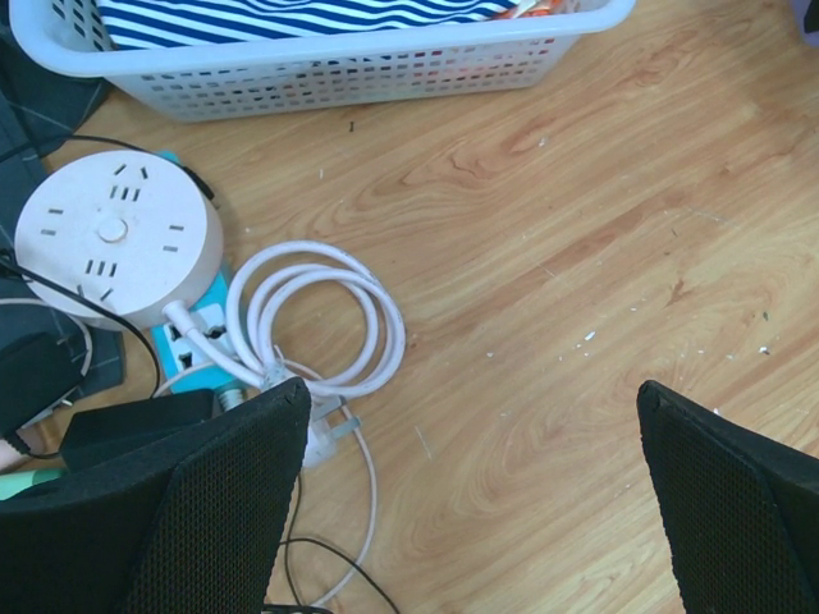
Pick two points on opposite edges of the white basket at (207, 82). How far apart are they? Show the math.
Real size: about 30.1 cm
Opposite edges: (35, 60), (557, 60)
Apparent size = 557 - 35 = 522 px
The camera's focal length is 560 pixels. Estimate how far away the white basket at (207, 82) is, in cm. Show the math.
Depth = focal length * real size / apparent size = 560 * 30.1 / 522 = 32.3 cm
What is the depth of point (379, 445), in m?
0.343
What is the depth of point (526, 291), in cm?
38.2
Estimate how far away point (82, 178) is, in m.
0.309
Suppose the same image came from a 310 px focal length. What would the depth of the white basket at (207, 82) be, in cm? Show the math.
Depth = focal length * real size / apparent size = 310 * 30.1 / 522 = 17.9 cm
